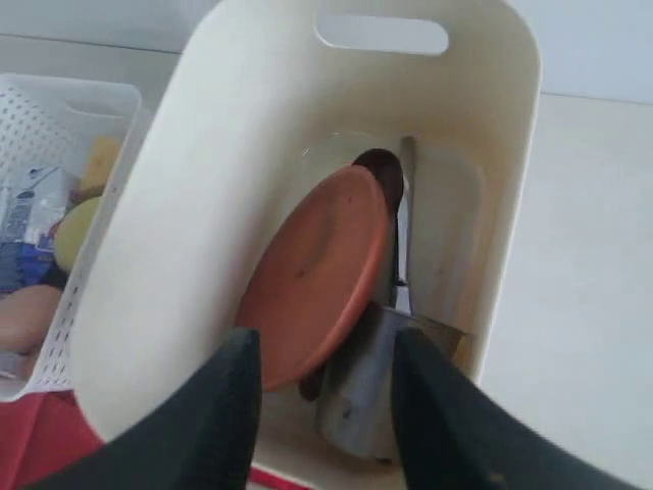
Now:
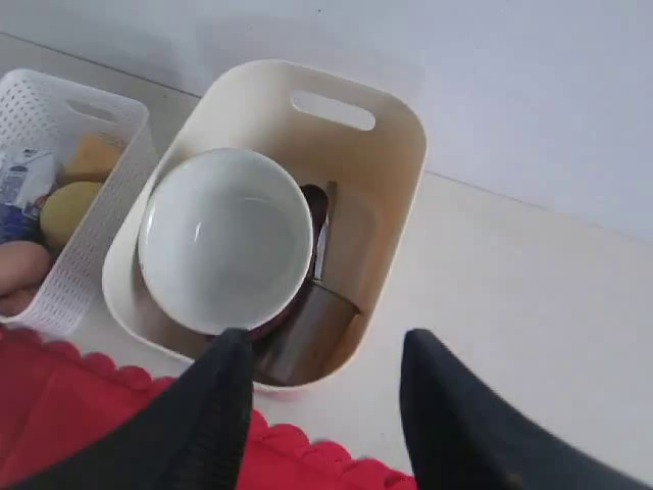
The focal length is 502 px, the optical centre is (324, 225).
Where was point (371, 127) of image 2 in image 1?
[445, 46]
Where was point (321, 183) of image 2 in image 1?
[391, 143]
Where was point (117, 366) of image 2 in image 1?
hidden
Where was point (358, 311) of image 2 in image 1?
[463, 334]
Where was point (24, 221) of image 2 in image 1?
[41, 257]
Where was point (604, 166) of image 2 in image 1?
out of view
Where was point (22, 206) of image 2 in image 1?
[35, 240]
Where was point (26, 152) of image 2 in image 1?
[31, 173]
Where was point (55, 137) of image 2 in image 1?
[72, 145]
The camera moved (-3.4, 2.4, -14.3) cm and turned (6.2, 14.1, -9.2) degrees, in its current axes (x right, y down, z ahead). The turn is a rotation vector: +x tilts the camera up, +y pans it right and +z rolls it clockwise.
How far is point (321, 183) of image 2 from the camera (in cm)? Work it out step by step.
In image 1: (391, 143)
Lens distortion: small
Corrected for the turn = (391, 143) rotated by (-6.2, -14.1, 9.2) degrees = (275, 200)
Parallax in x = 275 - 321 = -46 px
Pixels from centre = 275 - 324 = -49 px
Depth = (focal length * move right - pixels from centre * move ahead) / parallax = (502 * (-3.4) - (-49) * (-14.3)) / (-46) = (-1706.8 - 700.7) / (-46) = -2407.5 / (-46) = 52.3 cm
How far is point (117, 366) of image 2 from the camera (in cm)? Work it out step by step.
In image 1: hidden, so can't triangulate
Depth by eye ≈ 44.3 cm
